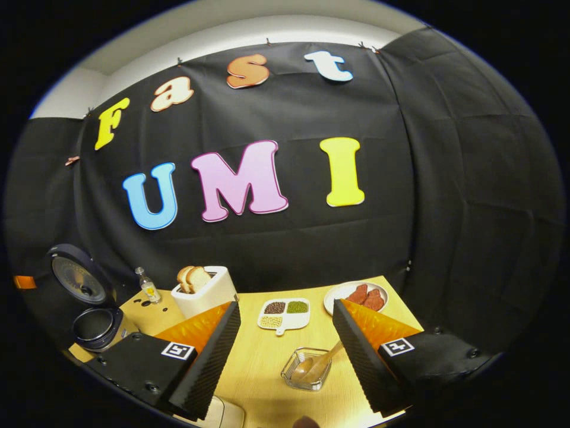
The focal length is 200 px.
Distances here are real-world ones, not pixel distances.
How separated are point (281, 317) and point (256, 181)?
21.87 inches

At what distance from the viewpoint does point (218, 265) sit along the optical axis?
0.783 meters

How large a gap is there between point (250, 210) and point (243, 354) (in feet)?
1.895

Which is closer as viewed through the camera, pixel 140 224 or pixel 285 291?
pixel 285 291

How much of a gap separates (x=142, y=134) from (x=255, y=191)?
68.4cm

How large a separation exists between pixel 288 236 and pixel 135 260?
0.819 metres

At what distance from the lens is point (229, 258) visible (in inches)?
30.50

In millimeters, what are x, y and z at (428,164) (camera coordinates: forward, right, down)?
(625, 623, -249)

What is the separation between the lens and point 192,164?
0.702 metres

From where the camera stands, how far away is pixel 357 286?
56.7 cm

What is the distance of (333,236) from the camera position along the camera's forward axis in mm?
765

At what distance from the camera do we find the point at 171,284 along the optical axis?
785mm

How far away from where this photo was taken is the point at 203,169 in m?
0.709

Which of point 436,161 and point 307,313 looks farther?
point 436,161

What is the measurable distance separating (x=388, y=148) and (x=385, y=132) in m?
0.090

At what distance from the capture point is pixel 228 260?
77.6 centimetres

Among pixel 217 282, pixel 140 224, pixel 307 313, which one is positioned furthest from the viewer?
pixel 140 224

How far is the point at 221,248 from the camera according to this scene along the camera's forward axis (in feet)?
2.515

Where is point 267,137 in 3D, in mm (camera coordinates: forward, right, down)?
(695, -69, -344)

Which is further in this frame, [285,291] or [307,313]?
[285,291]

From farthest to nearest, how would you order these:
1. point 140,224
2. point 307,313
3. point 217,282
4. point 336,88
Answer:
point 140,224, point 336,88, point 217,282, point 307,313

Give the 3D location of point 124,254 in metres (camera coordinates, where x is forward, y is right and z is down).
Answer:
(0.722, -0.859, 0.239)

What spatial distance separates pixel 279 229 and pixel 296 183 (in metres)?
0.218
